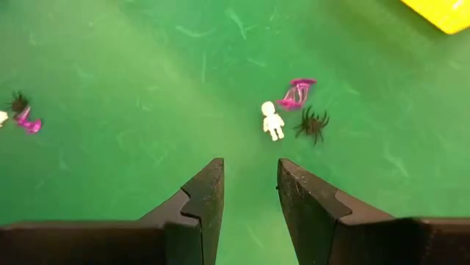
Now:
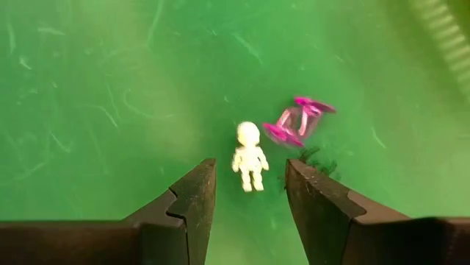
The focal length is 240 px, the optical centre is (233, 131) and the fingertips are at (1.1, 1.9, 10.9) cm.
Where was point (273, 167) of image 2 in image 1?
[287, 124]
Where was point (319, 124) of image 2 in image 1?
[309, 92]
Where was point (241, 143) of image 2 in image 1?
[265, 115]
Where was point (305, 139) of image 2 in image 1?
[303, 103]
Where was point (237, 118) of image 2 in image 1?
[259, 102]
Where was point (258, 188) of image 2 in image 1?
[281, 137]
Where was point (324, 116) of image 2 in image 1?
[311, 86]
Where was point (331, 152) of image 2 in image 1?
[322, 106]
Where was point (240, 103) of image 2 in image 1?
[258, 94]
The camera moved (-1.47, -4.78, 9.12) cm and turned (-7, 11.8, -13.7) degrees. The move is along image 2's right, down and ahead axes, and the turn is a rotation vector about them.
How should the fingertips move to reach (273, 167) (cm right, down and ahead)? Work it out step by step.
Same point in image 1: (287, 124)
Lens distortion: small
Corrected for the turn = (287, 124) rotated by (7, -11.8, 13.7) degrees = (241, 102)
Parallax in y = 102 − 167 = -65 px
Pixels from centre = 102 − 131 = -29 px
Depth = (focal length × move down − pixels from centre × move ahead) / parallax = (240 × (-4.78) − (-29) × 9.12) / (-65) = (-1147.2 − (-264.48)) / (-65) = -882.72 / (-65) = 13.6 cm
Right of the camera = (x − centre x) × depth / focal length = (273 − 233) × 13.6 / 240 = 2.3 cm
Down from the camera = (y − centre y) × depth / focal length = (167 − 131) × 13.6 / 240 = 2.0 cm
Offset = (right, down, depth) − fingertips = (2.3, 2.0, 13.6) − (1.1, 1.9, 10.9) = (1.2, 0.1, 2.7) cm
Would closing now pinch that exact spot? no
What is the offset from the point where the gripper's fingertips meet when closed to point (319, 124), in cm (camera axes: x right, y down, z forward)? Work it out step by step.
Same point in image 1: (309, 92)
Lens distortion: small
Corrected for the turn = (309, 92) rotated by (7, -11.8, 13.7) degrees = (269, 77)
Parallax in x = 269 − 319 = -50 px
Pixels from centre = 269 − 233 = 36 px
Depth = (focal length × move right − pixels from centre × move ahead) / parallax = (240 × (-1.47) − 36 × 9.12) / (-50) = (-352.8 − 328.32) / (-50) = -681.12 / (-50) = 13.6 cm
Right of the camera = (x − centre x) × depth / focal length = (319 − 233) × 13.6 / 240 = 4.9 cm
Down from the camera = (y − centre y) × depth / focal length = (124 − 131) × 13.6 / 240 = -0.4 cm
Offset = (right, down, depth) − fingertips = (4.9, -0.4, 13.6) − (1.1, 1.9, 10.9) = (3.8, -2.3, 2.7) cm
Would closing now pinch that exact spot? no
